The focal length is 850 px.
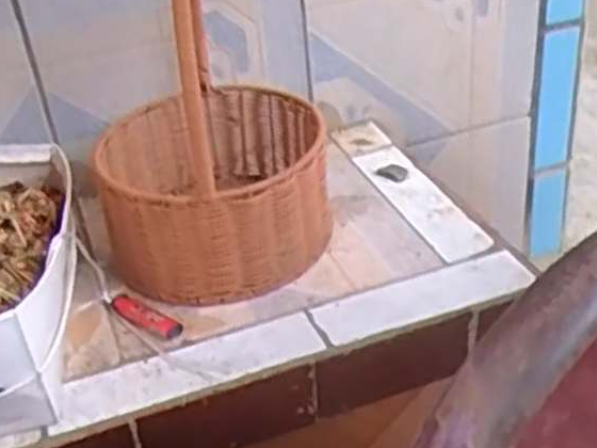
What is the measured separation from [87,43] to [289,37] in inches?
8.83

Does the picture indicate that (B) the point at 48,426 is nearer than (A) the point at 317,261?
Yes

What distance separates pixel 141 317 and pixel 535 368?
593mm

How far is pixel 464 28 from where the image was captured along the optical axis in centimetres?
103.6

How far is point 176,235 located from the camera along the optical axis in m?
0.744

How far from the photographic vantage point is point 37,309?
645 mm

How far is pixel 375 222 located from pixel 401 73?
23.8 cm

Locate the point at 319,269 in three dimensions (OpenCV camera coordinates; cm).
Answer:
(2.0, 4.3, 81.6)

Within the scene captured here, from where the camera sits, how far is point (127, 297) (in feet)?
2.591

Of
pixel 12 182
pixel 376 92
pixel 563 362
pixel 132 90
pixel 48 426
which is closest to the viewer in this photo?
pixel 563 362

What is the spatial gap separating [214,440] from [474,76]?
59.5 centimetres

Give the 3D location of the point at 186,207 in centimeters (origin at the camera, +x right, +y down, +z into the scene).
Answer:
(-9.6, -1.4, 72.5)

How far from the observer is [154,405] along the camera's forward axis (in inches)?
26.67

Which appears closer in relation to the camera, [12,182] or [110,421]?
[110,421]

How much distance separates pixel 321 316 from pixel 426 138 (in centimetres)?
42.1

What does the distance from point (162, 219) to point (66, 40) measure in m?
0.258

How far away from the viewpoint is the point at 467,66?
106.8 centimetres

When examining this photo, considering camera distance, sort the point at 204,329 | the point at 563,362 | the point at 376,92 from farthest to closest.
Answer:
1. the point at 376,92
2. the point at 204,329
3. the point at 563,362

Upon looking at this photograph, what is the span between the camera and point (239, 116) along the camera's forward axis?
0.921 m

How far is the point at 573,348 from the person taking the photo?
207 millimetres

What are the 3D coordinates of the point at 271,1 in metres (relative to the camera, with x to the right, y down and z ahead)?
(-0.030, -0.242, 0.933)

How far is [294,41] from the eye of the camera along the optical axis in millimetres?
966

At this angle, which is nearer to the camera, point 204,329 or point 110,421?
point 110,421
